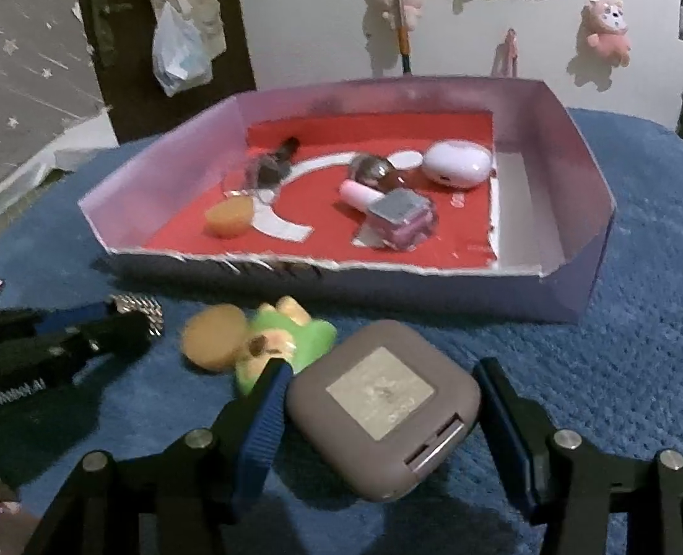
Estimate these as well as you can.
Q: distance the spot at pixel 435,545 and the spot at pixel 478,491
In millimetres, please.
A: 26 millimetres
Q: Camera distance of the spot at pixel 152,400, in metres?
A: 0.175 metres
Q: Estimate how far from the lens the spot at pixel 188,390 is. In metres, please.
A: 0.177 metres
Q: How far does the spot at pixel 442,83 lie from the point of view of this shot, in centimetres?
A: 30.1 centimetres
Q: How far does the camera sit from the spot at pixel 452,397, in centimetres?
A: 9.9 centimetres
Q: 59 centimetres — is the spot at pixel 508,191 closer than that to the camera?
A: Yep
